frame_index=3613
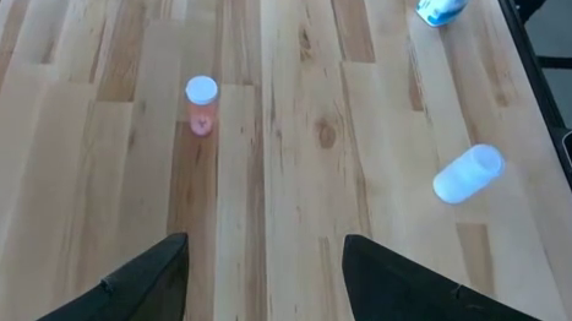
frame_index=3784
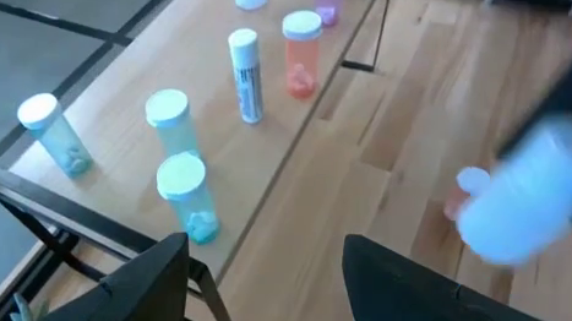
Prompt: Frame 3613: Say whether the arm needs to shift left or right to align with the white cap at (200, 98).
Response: left

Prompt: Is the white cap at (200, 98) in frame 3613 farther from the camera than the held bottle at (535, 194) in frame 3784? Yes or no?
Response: yes

